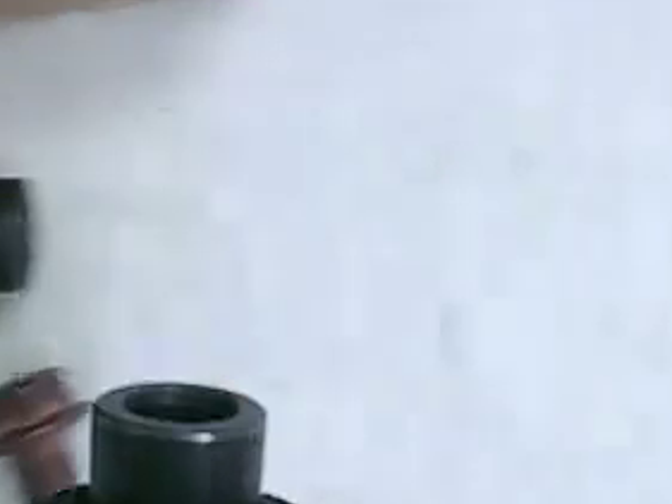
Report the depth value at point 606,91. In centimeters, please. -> 19 cm
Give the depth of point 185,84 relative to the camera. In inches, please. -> 7 in
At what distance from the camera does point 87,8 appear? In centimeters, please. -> 18 cm
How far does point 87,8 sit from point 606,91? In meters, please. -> 0.09 m
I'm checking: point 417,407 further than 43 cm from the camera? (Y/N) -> N
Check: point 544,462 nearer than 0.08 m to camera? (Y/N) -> N
